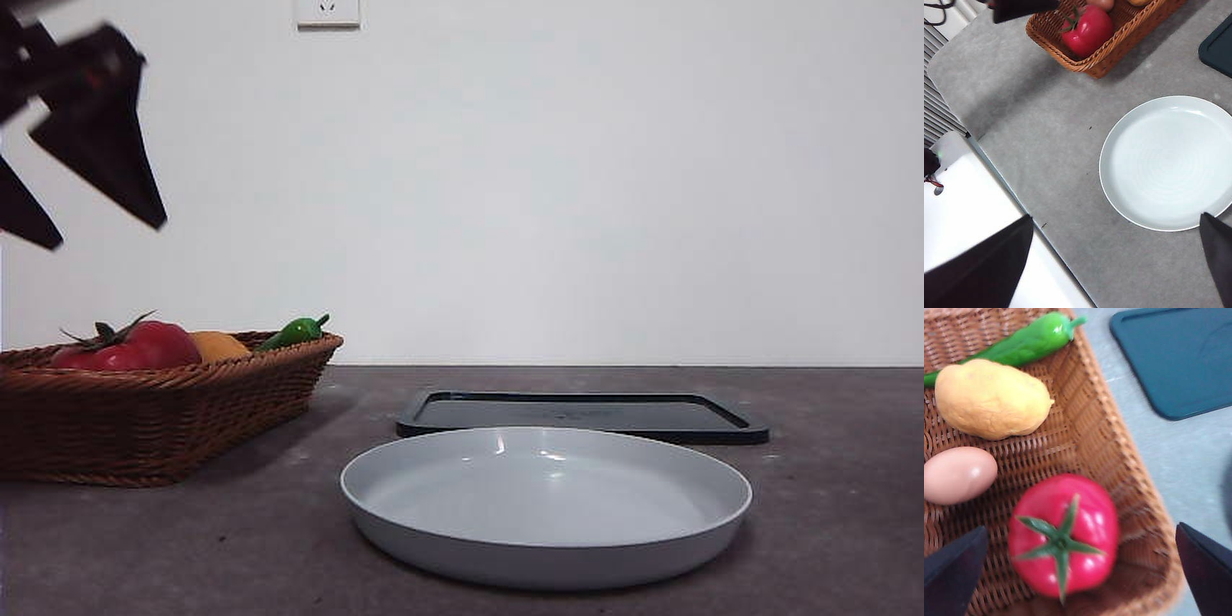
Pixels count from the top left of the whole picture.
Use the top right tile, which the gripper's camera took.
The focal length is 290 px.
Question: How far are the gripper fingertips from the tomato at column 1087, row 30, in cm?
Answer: approx. 40.1 centimeters

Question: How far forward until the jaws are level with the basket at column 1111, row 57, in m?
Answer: approx. 0.377 meters

